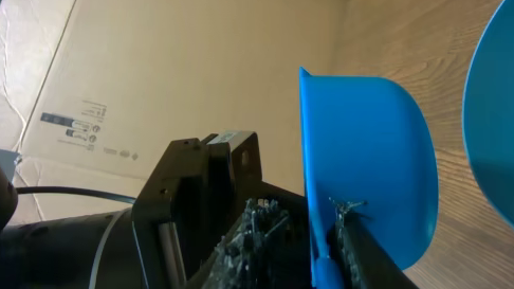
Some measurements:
(1) Along the direction of approach, how far does the small bright blue plastic scoop near <379, 162> lie ahead of the tips?
Solution: 2.1 cm.
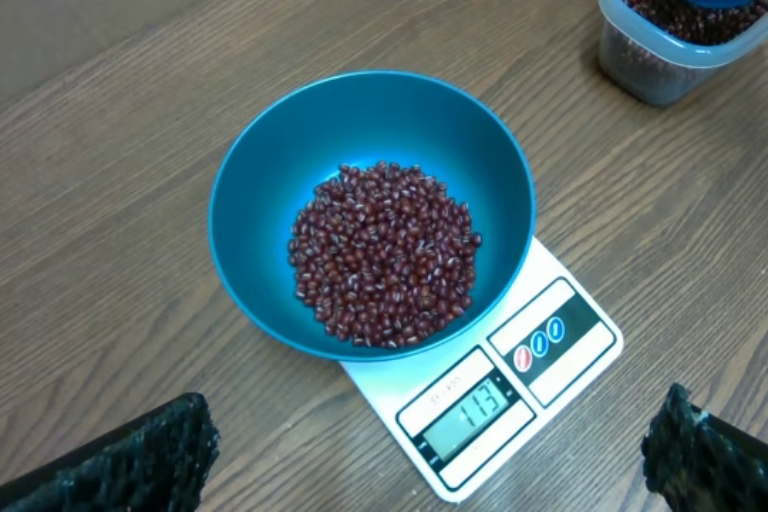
(2) Along the direction of approach, how far does the scale near <552, 342> lie ahead of the tips?
Solution: 16.9 cm.
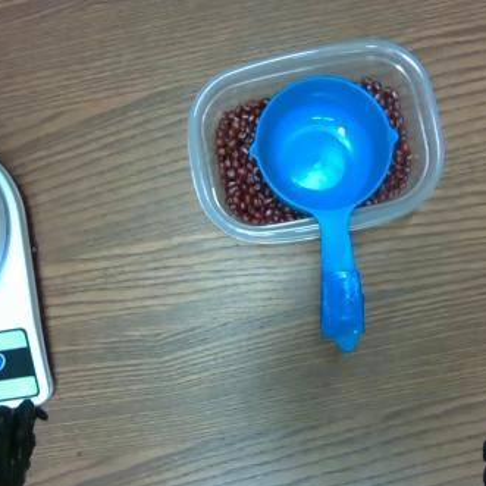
(3) Along the direction of approach, how far does the tub near <419, 88> lie ahead of the tips?
Solution: 24.9 cm.
